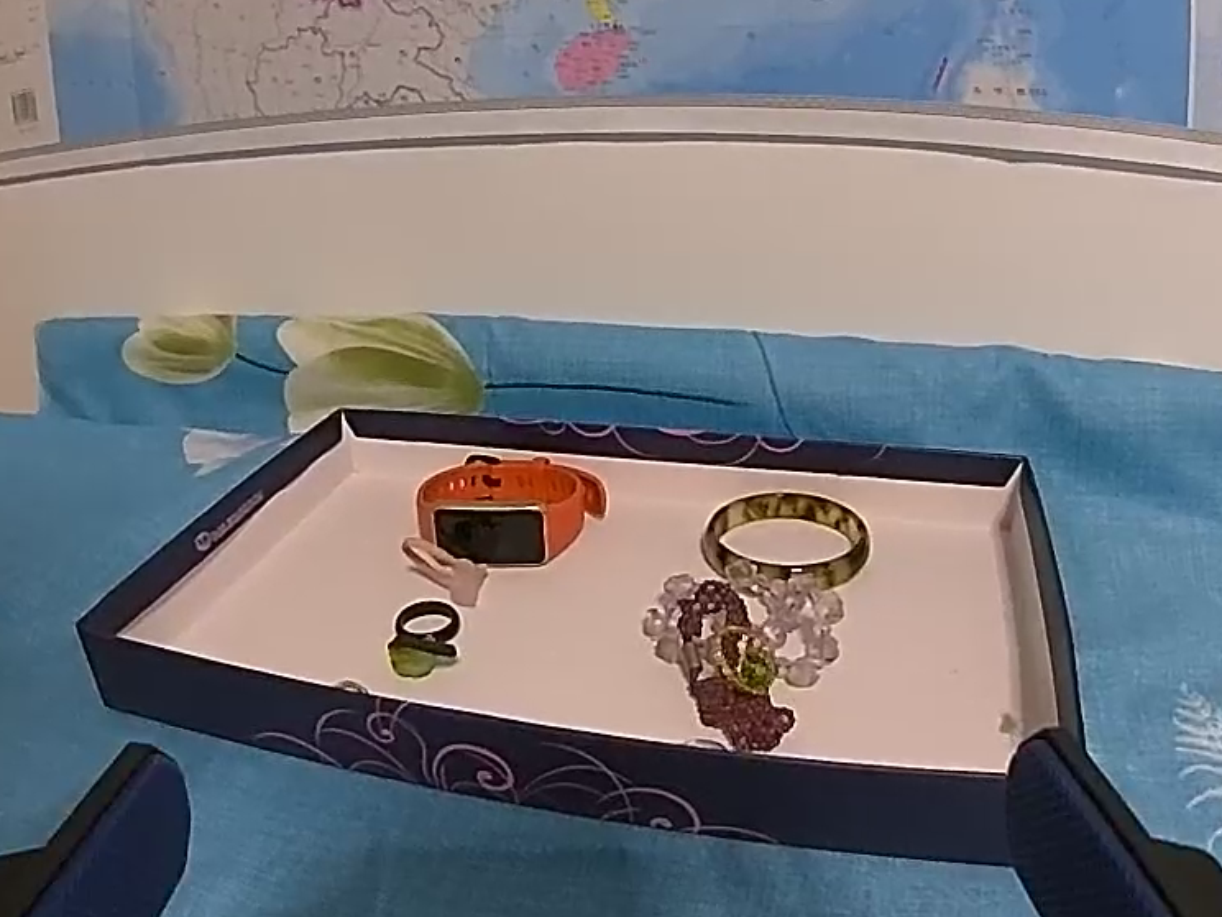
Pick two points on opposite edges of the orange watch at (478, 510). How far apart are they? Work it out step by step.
Physical size ≈ 6.2 cm
Edge pixels: (418, 505), (585, 519)
Apparent size = √((585 − 418)² + (519 − 505)²) = 168 px
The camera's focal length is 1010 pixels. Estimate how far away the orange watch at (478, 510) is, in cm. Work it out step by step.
Depth = focal length × physical size / apparent size = 1010 × 6.2 / 168 = 37.3 cm
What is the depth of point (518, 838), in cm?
24.9
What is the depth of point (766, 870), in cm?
23.5
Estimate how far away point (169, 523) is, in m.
0.411
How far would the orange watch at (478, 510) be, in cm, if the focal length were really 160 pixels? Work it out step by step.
Depth = focal length × physical size / apparent size = 160 × 6.2 / 168 = 5.9 cm
